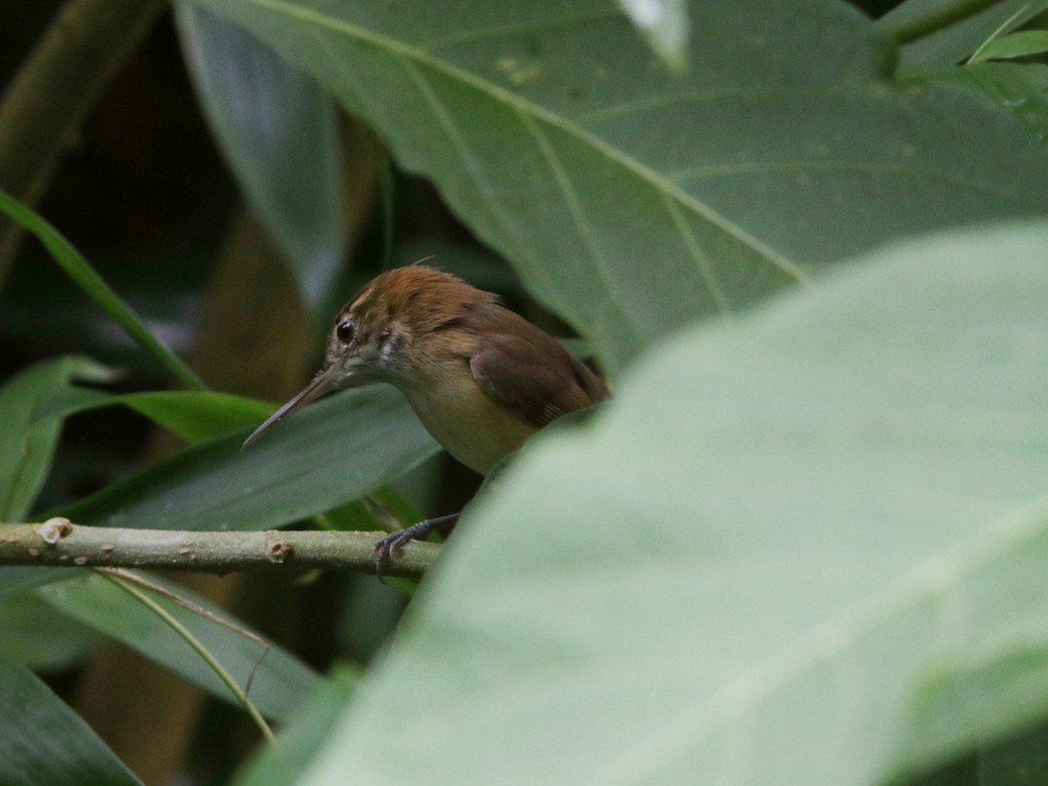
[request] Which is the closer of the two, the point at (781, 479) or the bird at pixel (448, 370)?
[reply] The point at (781, 479)
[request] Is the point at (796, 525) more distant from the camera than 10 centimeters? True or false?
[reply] True
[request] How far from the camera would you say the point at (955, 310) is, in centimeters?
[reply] 19.1 centimeters
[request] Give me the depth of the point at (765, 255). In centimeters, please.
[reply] 23.8 centimeters
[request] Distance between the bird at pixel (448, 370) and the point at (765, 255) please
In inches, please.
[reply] 6.4 inches
